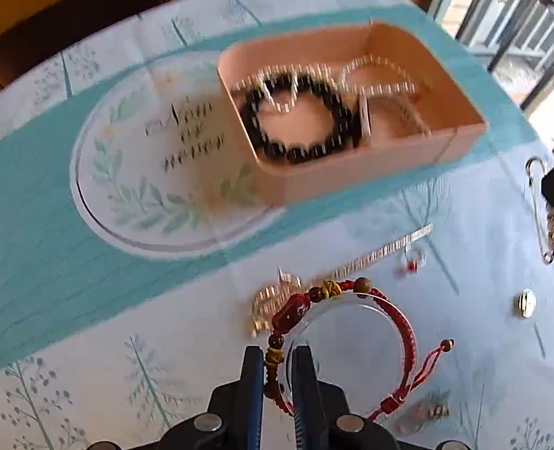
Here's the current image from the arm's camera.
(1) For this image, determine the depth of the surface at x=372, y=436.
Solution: The surface at x=372, y=436 appears at a camera distance of 6.8 cm.
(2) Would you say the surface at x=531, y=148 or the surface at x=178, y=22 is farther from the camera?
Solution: Comparing the surface at x=178, y=22 and the surface at x=531, y=148, the more distant object is the surface at x=178, y=22.
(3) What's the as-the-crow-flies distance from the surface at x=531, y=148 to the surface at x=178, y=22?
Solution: Between the surface at x=531, y=148 and the surface at x=178, y=22, the distance is 40.2 cm.
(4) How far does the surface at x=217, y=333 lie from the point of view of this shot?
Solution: The surface at x=217, y=333 has a depth from the camera of 20.6 cm.
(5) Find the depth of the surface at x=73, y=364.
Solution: The surface at x=73, y=364 has a depth from the camera of 19.2 cm.
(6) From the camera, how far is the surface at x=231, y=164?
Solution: Measured from the camera, the surface at x=231, y=164 is 25.2 cm away.
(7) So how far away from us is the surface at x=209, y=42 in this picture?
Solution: Measured from the camera, the surface at x=209, y=42 is 31.2 cm away.
